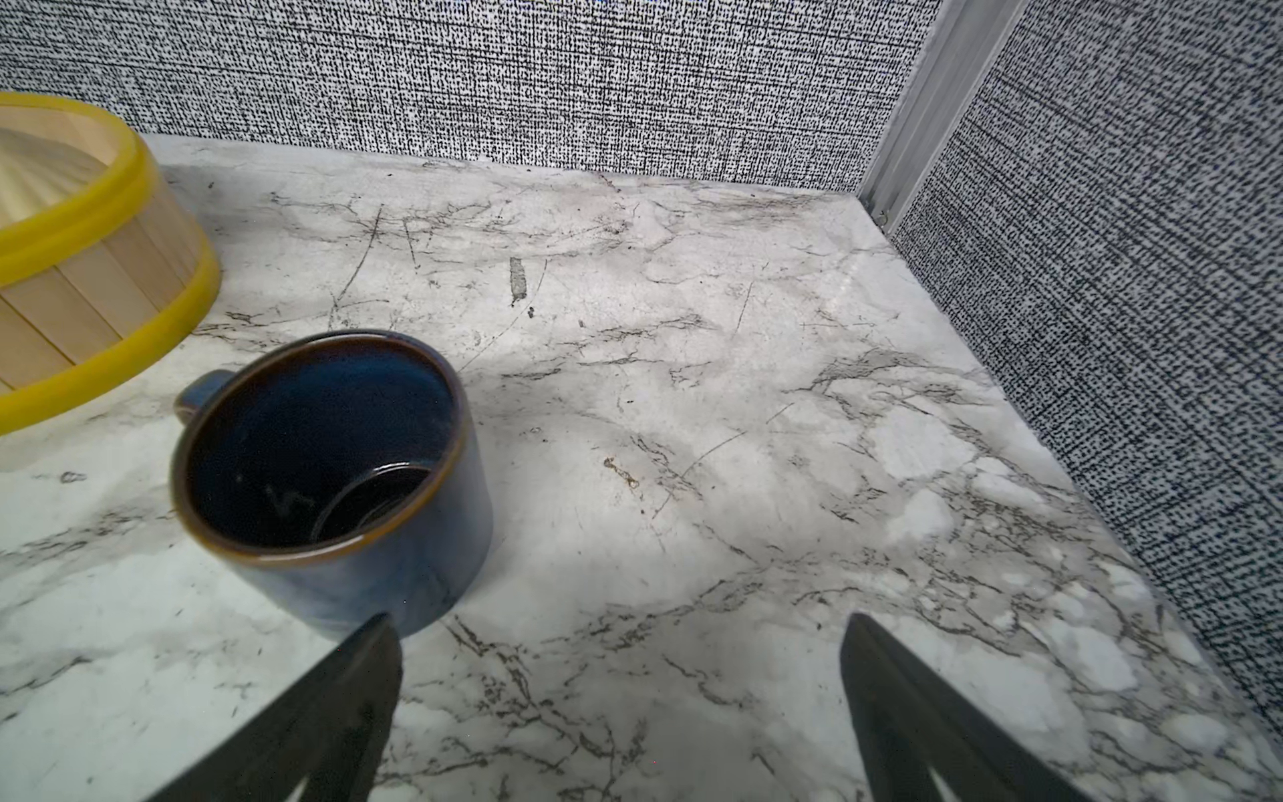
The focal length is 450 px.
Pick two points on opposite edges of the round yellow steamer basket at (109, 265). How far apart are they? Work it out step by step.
True span ≈ 13.4 cm
Opposite edges: (109, 113), (109, 388)
Span in pixels = 388 - 113 = 275 px
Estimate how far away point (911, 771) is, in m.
0.078
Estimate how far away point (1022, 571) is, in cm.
19.4
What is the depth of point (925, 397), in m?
0.254
